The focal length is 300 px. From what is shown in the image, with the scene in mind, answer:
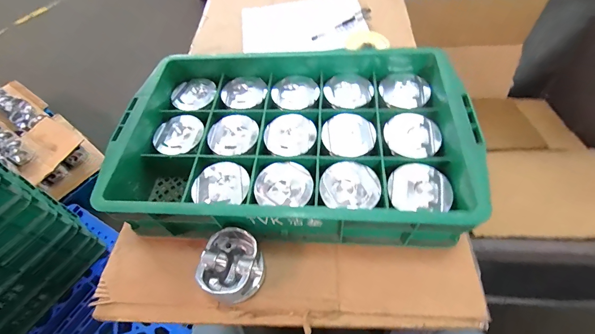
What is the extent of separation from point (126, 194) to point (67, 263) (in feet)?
2.38

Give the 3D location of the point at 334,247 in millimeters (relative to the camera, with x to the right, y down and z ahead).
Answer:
(53, 115, 427)

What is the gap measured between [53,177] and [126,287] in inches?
41.62

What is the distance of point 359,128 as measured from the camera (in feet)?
1.54

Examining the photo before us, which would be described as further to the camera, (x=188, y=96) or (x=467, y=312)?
(x=188, y=96)

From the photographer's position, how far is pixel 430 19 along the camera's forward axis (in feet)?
2.82

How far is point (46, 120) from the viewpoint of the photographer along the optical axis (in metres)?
1.30

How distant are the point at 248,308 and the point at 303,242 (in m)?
0.12

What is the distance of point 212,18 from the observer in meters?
0.80

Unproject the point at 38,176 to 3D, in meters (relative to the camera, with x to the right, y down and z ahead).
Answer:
(-0.967, 0.036, 1.122)

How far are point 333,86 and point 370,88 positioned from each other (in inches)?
2.59

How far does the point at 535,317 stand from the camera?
93.1 centimetres

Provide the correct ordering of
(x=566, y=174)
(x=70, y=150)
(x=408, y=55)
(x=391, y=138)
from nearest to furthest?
(x=391, y=138), (x=408, y=55), (x=566, y=174), (x=70, y=150)

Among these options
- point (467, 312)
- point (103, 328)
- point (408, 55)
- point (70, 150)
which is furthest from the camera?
point (70, 150)

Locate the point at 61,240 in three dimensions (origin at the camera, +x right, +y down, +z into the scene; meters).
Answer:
(-0.695, 0.217, 0.885)

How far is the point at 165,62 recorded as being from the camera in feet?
1.79

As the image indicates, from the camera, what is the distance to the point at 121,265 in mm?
444

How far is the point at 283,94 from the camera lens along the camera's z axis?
0.53 m

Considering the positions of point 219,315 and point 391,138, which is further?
point 391,138

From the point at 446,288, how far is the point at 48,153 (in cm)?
142.1

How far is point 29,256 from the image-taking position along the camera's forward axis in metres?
0.83

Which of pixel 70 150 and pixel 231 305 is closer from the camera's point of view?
pixel 231 305

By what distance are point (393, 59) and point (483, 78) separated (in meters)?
0.62
